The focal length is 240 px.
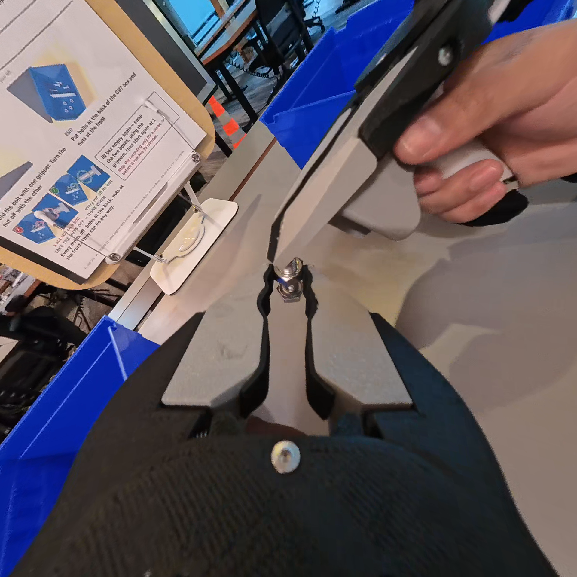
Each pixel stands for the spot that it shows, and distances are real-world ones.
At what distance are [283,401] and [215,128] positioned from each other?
456.1 cm

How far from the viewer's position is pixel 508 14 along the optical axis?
0.384 feet

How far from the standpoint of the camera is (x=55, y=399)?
0.305m

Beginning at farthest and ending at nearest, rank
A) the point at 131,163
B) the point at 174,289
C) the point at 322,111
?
the point at 174,289 > the point at 131,163 > the point at 322,111

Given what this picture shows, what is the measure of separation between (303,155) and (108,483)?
421 mm

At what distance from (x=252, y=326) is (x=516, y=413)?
18.0cm

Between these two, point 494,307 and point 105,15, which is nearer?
point 494,307

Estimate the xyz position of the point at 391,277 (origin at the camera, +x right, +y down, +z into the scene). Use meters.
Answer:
(0.102, -0.011, 0.239)

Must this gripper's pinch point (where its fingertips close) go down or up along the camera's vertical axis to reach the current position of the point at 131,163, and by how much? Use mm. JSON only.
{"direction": "up", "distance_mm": 161}

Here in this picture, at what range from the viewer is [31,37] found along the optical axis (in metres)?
0.268

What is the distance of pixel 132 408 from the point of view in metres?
0.062

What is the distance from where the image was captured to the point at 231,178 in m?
0.573

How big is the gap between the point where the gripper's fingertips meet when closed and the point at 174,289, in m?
0.367

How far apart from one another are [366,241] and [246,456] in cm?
26.2

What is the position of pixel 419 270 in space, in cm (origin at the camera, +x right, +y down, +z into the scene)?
(12.3, -1.7, 22.8)

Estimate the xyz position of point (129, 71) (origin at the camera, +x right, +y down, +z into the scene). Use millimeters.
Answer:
(-210, -286, 320)

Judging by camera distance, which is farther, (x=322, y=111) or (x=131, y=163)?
(x=131, y=163)

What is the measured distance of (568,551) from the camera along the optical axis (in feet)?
0.393

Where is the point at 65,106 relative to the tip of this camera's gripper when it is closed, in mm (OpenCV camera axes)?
(-272, -207, 142)

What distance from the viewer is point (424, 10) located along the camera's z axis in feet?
0.336

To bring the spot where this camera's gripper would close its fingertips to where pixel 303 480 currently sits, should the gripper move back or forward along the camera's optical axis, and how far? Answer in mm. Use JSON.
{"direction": "back", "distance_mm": 106}

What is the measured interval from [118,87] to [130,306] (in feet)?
1.280

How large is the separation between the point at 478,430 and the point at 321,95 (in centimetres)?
50.8

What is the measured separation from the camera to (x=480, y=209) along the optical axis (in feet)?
0.476

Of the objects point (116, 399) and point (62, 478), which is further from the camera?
point (62, 478)

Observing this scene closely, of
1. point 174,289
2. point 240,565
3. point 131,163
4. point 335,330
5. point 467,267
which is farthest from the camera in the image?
point 174,289

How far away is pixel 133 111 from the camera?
1.086ft
